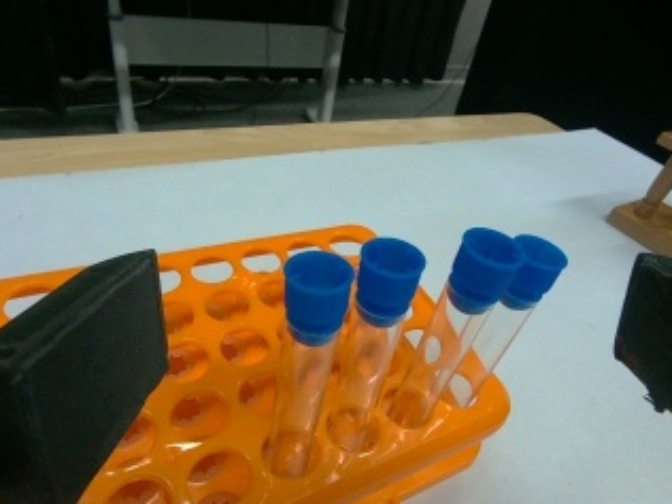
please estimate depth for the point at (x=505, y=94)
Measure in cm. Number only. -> 139.2
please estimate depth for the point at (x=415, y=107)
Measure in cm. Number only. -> 224.1
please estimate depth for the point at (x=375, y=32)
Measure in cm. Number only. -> 219.1
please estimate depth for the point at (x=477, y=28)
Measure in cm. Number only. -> 251.1
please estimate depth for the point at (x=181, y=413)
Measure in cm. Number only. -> 15.3
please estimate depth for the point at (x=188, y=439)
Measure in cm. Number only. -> 14.4
